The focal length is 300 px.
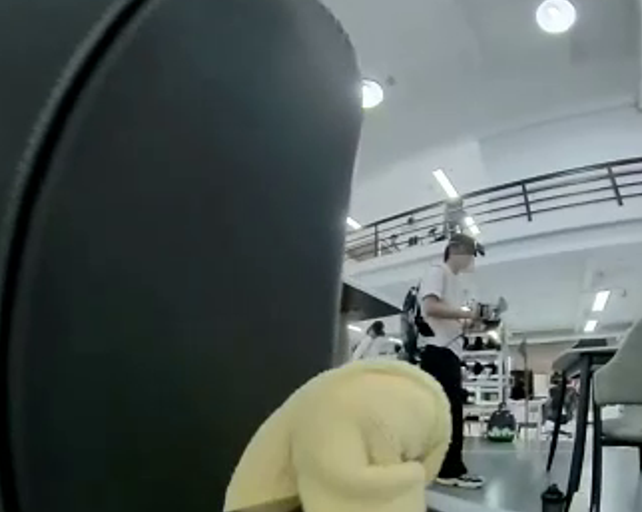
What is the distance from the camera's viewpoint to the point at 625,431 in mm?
572

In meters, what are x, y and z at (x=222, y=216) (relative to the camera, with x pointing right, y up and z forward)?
(-0.050, 0.021, 0.158)

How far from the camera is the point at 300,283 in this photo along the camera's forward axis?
0.190 meters

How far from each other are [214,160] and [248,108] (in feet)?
0.127

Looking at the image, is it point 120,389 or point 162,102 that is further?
point 162,102

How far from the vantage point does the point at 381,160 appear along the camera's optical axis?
664.8 centimetres

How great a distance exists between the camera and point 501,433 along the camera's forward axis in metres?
2.656

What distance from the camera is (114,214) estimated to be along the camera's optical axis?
12.3 cm

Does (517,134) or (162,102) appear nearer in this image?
(162,102)

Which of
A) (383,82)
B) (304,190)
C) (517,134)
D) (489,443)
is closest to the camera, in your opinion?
(304,190)

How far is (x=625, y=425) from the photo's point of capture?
1.958 feet

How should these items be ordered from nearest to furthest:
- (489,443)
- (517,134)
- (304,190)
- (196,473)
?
(196,473) < (304,190) < (489,443) < (517,134)

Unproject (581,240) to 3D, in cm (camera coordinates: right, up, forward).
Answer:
(325.8, 41.7, 313.3)

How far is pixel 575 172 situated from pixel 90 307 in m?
5.386

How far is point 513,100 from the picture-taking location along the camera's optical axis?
15.255ft

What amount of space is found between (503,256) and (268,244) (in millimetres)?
4417

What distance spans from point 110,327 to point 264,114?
138mm

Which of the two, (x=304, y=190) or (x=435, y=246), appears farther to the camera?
(x=435, y=246)

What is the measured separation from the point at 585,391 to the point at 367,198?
6.945 m

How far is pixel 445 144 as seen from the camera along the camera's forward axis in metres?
5.751

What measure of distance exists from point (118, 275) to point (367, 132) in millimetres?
6833

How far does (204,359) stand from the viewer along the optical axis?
0.143 metres

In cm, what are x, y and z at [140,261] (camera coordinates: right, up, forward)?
(-8.0, 0.1, 12.9)
